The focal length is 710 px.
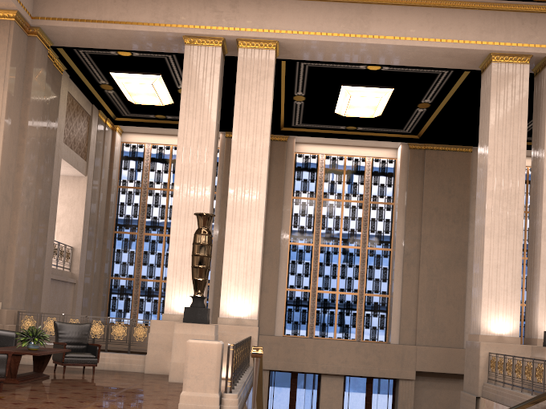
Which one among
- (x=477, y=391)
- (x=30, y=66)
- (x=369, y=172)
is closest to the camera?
(x=477, y=391)

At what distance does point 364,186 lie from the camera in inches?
814

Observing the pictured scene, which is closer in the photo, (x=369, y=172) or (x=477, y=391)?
(x=477, y=391)

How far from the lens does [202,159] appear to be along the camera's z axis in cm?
1332

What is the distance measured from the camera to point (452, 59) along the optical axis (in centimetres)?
1402

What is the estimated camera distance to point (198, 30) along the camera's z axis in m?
13.6

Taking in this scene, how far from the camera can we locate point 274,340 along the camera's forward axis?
1900 centimetres

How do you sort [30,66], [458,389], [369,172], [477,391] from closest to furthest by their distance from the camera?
[477,391]
[30,66]
[458,389]
[369,172]

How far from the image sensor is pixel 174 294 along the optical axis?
1291 cm

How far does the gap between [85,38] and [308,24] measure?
172 inches

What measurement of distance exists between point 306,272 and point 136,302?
4961 millimetres

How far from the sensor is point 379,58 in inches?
560

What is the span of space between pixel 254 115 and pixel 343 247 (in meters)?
7.88

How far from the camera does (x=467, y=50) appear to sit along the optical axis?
1352 cm

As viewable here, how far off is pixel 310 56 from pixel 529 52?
4.10 m

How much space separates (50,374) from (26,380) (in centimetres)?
152

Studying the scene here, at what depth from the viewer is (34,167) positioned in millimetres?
13844

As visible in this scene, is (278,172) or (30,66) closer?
(30,66)

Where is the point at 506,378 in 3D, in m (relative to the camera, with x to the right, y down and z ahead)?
(4.12, 3.08, 12.33)

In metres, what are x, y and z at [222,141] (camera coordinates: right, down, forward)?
(-1.45, -1.78, 20.35)

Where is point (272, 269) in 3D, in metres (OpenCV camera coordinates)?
(-0.01, 1.83, 19.70)

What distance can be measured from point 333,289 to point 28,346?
11.6 metres

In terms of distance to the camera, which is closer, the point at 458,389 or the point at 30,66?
the point at 30,66
